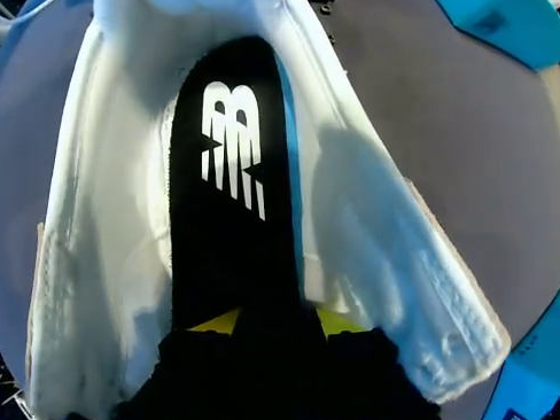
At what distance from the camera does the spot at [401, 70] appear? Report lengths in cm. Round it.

15

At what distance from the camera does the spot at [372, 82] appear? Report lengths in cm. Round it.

14

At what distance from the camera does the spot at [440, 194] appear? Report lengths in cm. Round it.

15

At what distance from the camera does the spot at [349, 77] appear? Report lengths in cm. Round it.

14

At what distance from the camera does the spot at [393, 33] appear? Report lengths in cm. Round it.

15

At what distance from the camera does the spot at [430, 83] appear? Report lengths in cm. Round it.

15

